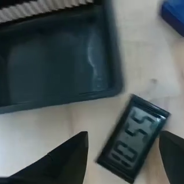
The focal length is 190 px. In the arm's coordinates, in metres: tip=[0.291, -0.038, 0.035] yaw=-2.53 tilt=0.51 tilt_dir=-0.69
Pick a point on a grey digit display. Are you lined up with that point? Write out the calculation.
Grey digit display: at (132, 140)
Where the gripper would land: (128, 136)
Error right in the image ≈ 0.003 m
Error up in the image ≈ -0.003 m
Image right, in the arm's axes = (cos(yaw), sin(yaw)) = (cos(-2.53), sin(-2.53)) = (-0.819, -0.574)
Image up, in the arm's axes = (-sin(yaw), cos(yaw)) = (0.574, -0.819)
Move = error right · image right + error up · image up = 0.003 · (-0.819, -0.574) + (-0.003) · (0.574, -0.819) = (-0.004, 0.001) m
Goal = tip + move = (0.291, -0.038) + (-0.004, 0.001) = (0.287, -0.037) m
Distance to move = √((-0.004)² + 0.001²) = 0.004 m
Lined up (within 0.02 m)? 0.004 < 0.02, so yes
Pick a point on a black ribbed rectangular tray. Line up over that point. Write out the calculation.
Black ribbed rectangular tray: at (43, 63)
Where the gripper would land: (128, 136)
Error right in the image ≈ -0.079 m
Error up in the image ≈ 0.068 m
Image right, in the arm's axes = (cos(yaw), sin(yaw)) = (cos(-2.53), sin(-2.53)) = (-0.819, -0.574)
Image up, in the arm's axes = (-sin(yaw), cos(yaw)) = (0.574, -0.819)
Move = error right · image right + error up · image up = -0.079 · (-0.819, -0.574) + 0.068 · (0.574, -0.819) = (0.104, -0.010) m
Goal = tip + move = (0.291, -0.038) + (0.104, -0.010) = (0.395, -0.048) m
Distance to move = √(0.104² + (-0.010)²) = 0.104 m
Lined up already (within 0.02 m)? 0.104 ≥ 0.02, so no
